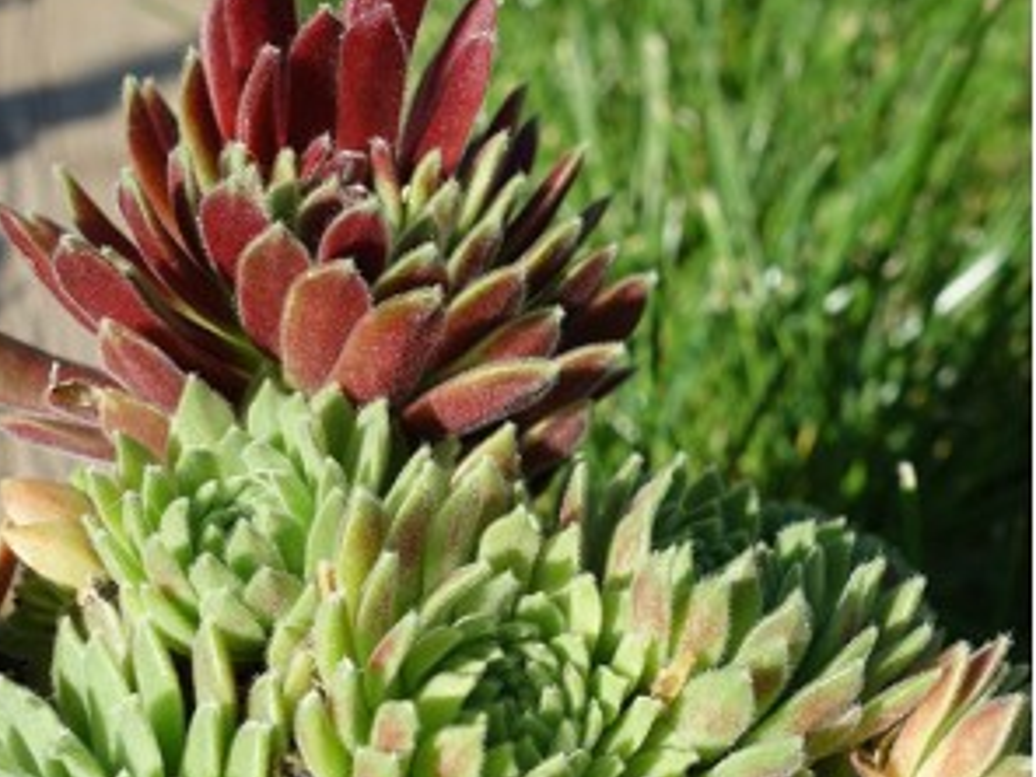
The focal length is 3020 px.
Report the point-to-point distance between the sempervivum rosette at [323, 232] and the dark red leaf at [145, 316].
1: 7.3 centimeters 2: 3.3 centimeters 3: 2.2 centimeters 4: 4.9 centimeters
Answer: 3: 2.2 centimeters
